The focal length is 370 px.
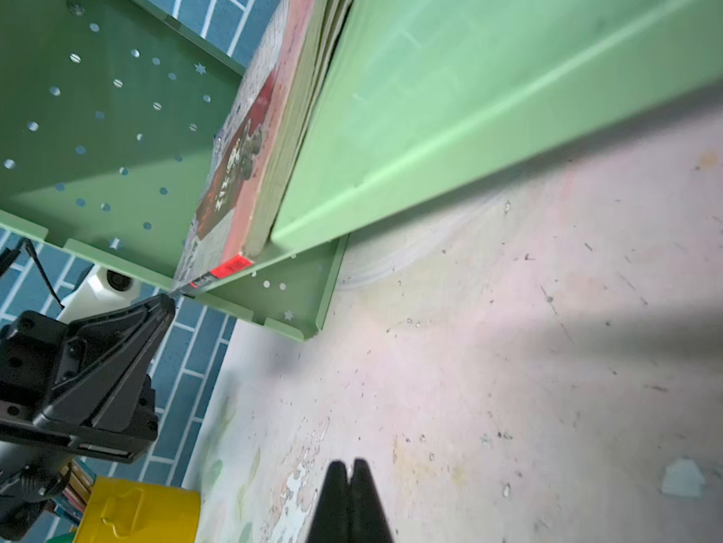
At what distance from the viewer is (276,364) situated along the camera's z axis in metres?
0.40

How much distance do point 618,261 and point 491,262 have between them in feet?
0.21

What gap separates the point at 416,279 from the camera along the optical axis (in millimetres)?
259

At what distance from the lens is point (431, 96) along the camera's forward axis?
0.07 meters

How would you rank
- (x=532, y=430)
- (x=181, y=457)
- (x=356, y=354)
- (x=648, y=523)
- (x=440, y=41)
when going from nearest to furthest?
(x=440, y=41) → (x=648, y=523) → (x=532, y=430) → (x=356, y=354) → (x=181, y=457)

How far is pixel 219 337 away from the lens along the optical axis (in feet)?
2.08

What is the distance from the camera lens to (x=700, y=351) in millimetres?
127

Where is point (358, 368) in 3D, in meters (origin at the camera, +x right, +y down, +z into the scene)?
(-0.003, 0.068, 0.275)

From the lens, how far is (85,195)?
26.1cm

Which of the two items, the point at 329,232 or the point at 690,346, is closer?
the point at 329,232

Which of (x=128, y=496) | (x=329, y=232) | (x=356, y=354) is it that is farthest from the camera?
(x=128, y=496)

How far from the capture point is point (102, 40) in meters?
0.28

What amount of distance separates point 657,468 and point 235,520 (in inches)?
13.44

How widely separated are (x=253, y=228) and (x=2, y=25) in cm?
25.3

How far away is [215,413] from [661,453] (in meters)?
0.50

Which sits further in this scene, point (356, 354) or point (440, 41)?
point (356, 354)

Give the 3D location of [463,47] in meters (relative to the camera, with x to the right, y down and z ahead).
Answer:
(0.017, -0.035, 0.063)

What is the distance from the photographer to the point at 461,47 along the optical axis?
0.207 feet

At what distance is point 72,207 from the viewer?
10.05 inches

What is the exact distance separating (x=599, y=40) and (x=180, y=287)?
230mm

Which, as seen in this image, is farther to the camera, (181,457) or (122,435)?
(181,457)

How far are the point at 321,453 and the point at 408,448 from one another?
9.2cm

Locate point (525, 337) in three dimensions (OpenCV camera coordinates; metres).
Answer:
(0.077, 0.029, 0.178)
